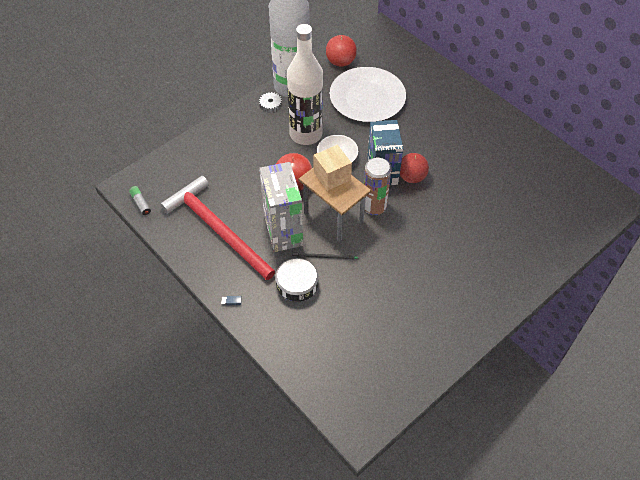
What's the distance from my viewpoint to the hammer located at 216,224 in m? 1.56 metres.
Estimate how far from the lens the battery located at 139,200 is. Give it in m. 1.60 metres.
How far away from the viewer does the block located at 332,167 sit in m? 1.46 metres.
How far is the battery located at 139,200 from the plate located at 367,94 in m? 0.60 metres.
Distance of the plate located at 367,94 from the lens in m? 1.80 metres.
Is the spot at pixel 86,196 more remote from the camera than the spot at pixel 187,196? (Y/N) Y.
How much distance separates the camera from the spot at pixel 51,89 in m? 3.04 metres.
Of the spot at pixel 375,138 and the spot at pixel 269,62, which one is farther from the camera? The spot at pixel 269,62.
